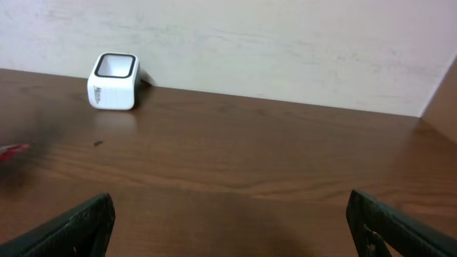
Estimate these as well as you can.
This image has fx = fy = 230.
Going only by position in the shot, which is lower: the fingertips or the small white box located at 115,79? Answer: the fingertips
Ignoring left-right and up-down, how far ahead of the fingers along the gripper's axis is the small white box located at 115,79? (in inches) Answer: 15.0in
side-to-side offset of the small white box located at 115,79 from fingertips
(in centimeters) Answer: left 22.2cm
